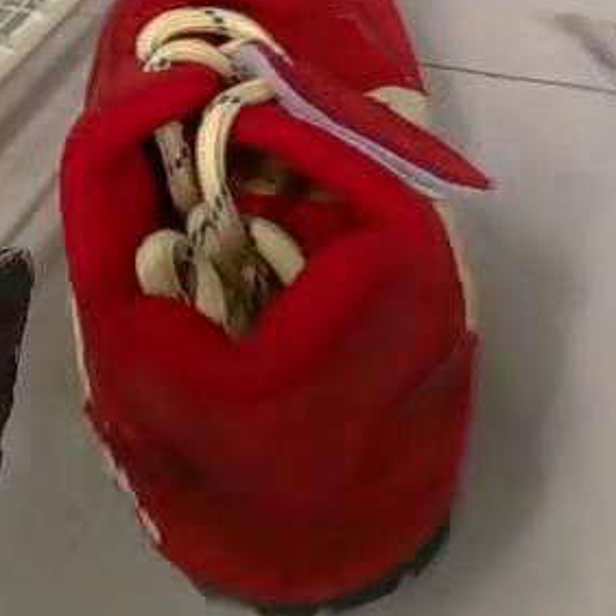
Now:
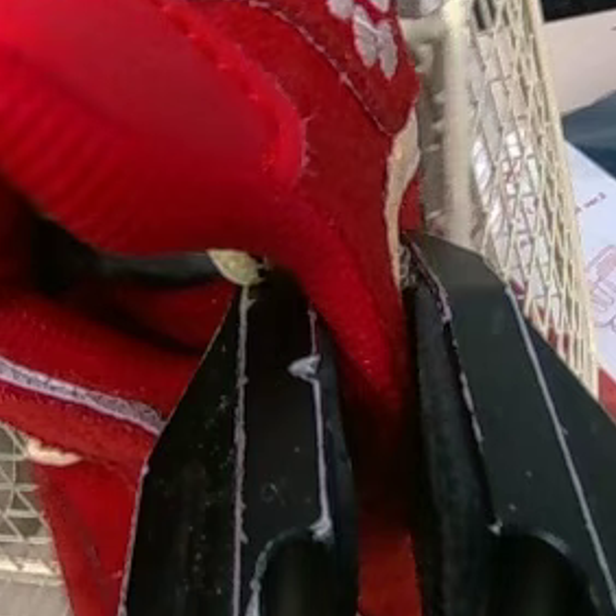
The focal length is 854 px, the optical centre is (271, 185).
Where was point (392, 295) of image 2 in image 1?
on the gripper
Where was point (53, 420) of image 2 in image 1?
on the gripper
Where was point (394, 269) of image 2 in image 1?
on the gripper
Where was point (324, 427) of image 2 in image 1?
on the gripper
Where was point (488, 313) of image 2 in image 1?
on the gripper
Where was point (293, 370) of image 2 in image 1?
on the gripper
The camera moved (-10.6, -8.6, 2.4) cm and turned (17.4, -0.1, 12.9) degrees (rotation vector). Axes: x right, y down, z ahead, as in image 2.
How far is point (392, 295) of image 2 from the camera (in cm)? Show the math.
Match in image 1: it moves with the camera, so can't triangulate
Depth ≈ 7.5 cm
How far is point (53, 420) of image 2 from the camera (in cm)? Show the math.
Match in image 1: it moves with the camera, so can't triangulate
Depth ≈ 9.2 cm
